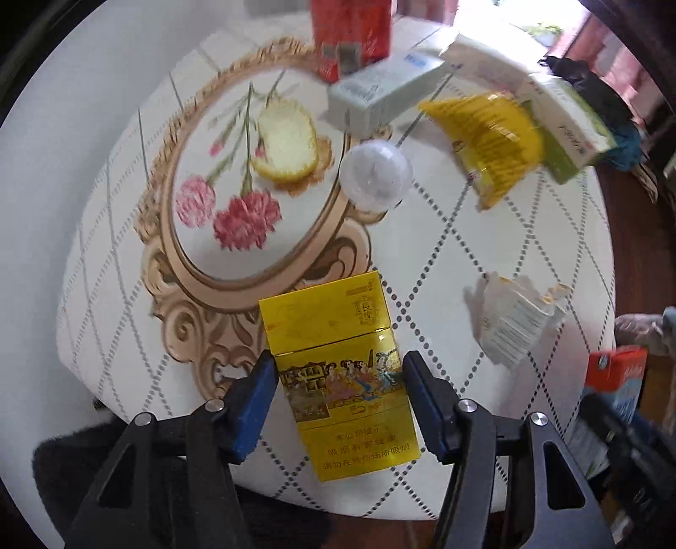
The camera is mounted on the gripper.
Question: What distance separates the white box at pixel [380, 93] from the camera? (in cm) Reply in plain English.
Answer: Its depth is about 15.1 cm.

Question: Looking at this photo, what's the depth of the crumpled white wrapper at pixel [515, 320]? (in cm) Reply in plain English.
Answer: Somewhere near 13.3 cm.

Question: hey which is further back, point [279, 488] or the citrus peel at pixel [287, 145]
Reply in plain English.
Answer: The citrus peel at pixel [287, 145] is the more distant one.

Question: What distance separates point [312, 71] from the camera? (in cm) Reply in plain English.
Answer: 20.1 cm from the camera.

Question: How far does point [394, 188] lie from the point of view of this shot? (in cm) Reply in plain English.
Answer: The camera is 15.3 cm from point [394, 188].

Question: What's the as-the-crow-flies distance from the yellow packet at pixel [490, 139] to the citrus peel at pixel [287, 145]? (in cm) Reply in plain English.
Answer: I get 15.2 cm.

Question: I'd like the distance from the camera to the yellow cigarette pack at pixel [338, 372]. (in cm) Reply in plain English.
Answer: Around 11.6 cm.

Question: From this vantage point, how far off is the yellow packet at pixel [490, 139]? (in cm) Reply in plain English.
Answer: Around 13.5 cm.

